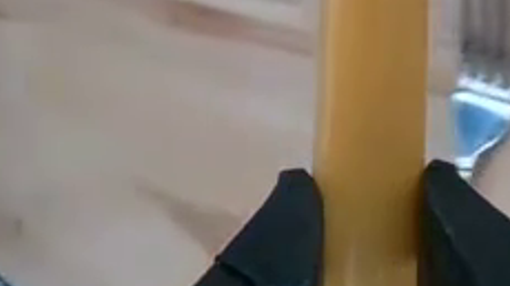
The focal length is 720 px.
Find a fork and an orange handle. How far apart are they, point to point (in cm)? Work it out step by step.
Fork: at (495, 60), depth ≈ 24.5 cm
Orange handle: at (369, 165), depth ≈ 10.0 cm
Gap across the image ≈ 6.1 cm
Depth gap = 24.5 − 10.0 = 14.5 cm
Straight-line distance = √(gap across the image² + depth gap²) = √(6.1² + 14.5²) = 15.7 cm
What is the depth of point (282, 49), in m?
0.314
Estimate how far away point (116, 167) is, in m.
0.409
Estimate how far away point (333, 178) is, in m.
0.101
